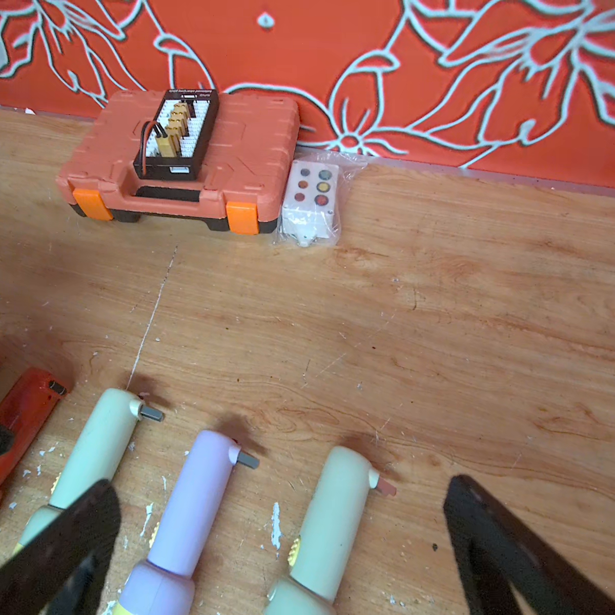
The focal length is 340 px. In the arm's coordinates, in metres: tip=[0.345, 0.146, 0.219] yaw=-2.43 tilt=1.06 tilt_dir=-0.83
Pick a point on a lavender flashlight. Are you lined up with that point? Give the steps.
Lavender flashlight: pixel (157, 592)
Spot straight below the gripper: (298, 530)
Error right in the picture ≈ -0.090 m
Error up in the picture ≈ -0.034 m
Picture right, in the arm's axes = (cos(yaw), sin(yaw)) = (cos(-2.43), sin(-2.43)) = (-0.757, -0.653)
Picture up, in the arm's axes = (-sin(yaw), cos(yaw)) = (0.653, -0.757)
Move = error right × picture right + error up × picture up = -0.090 × (-0.757, -0.653) + (-0.034) × (0.653, -0.757) = (0.046, 0.085) m
New position = tip + move = (0.345, 0.146) + (0.046, 0.085) = (0.391, 0.231) m
Length of the move = √(0.046² + 0.085²) = 0.097 m
Lined up (within 0.02 m)? 0.097 ≥ 0.02, so no
